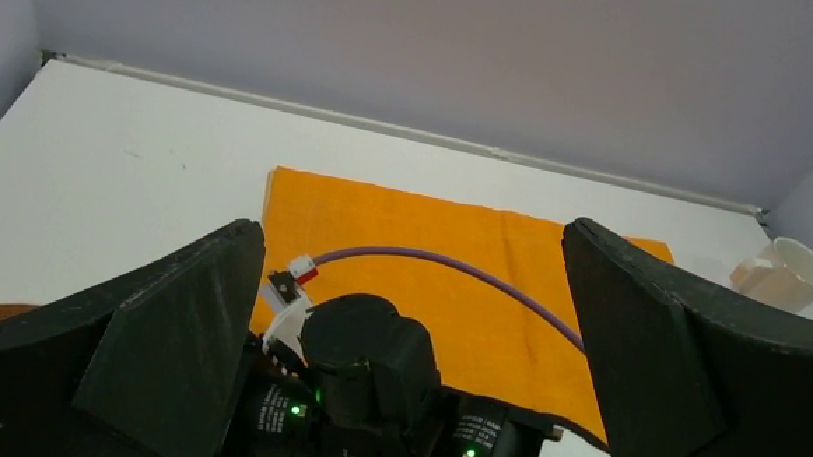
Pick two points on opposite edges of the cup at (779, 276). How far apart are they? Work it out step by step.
Physical size ≈ 8.4 cm
Edge pixels: (761, 250), (802, 308)
Size in pixels = √((802 - 761)² + (308 - 250)²) = 71 px
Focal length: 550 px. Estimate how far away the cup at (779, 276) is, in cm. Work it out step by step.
Distance from the camera = focal length × physical size / size in pixels = 550 × 8.4 / 71 = 65.1 cm
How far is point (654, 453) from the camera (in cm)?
9.3
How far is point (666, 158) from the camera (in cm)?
88.4
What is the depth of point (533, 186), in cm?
79.1
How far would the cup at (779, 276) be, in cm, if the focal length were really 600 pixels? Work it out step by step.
Distance from the camera = focal length × physical size / size in pixels = 600 × 8.4 / 71 = 71.0 cm
